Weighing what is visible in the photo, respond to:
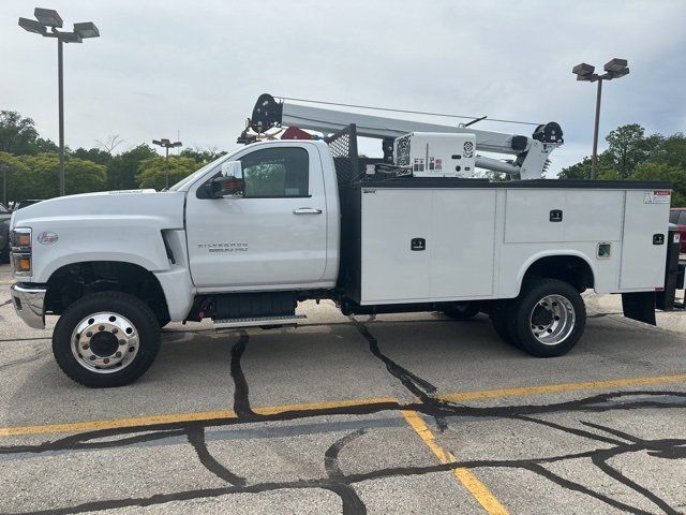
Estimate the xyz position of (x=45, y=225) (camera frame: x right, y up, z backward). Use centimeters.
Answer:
(-258, 27, -468)

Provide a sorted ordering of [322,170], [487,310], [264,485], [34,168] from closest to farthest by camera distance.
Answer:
[264,485]
[322,170]
[487,310]
[34,168]

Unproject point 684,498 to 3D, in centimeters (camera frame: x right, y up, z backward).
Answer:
(196, -138, -310)

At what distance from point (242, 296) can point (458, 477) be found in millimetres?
2818

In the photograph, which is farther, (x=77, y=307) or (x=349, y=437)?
(x=77, y=307)

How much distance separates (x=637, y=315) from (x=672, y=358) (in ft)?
2.31

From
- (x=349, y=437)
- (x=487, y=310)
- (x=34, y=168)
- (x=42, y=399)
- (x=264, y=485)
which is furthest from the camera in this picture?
(x=34, y=168)

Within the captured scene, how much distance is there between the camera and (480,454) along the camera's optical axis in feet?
11.9

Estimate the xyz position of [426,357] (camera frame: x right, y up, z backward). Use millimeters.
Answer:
(907, -1094, -5887)

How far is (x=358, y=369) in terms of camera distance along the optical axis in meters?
5.45

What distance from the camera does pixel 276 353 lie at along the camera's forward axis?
598cm

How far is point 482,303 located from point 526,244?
96 cm

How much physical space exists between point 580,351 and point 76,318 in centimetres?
531

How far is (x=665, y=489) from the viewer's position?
318cm

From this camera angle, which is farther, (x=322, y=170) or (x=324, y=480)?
(x=322, y=170)

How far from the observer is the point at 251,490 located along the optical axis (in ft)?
10.4

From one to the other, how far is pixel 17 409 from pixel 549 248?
5.21m

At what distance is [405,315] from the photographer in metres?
8.08

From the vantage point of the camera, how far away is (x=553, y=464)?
348 cm

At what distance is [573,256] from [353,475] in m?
3.84

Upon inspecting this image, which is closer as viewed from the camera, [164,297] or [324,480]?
[324,480]

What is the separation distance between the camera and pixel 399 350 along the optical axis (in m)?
6.16

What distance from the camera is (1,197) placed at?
53750 millimetres
